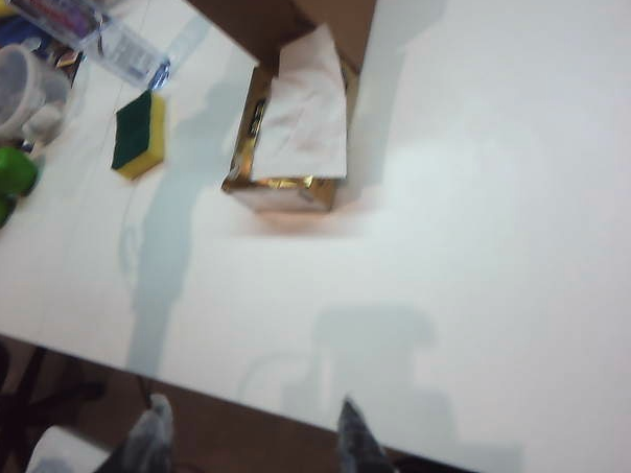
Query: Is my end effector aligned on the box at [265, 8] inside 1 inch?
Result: No
